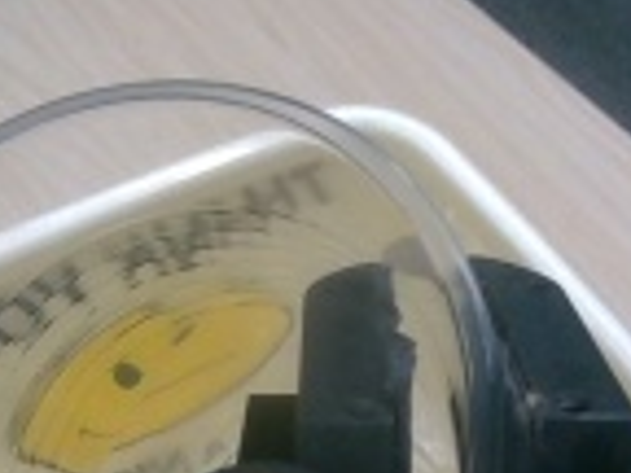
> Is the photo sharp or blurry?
The photo is blurry and low in detail.
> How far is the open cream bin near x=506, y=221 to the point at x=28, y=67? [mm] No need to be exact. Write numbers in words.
Three hundred twenty-one millimetres.
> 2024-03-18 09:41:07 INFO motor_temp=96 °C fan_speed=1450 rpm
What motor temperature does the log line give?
The log line gives a motor temperature of 96 °C.
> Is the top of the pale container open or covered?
Open at the top
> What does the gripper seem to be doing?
Reaching into a pale container
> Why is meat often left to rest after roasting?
Resting lets the juices settle back through the meat, so less runs out when it is cut.
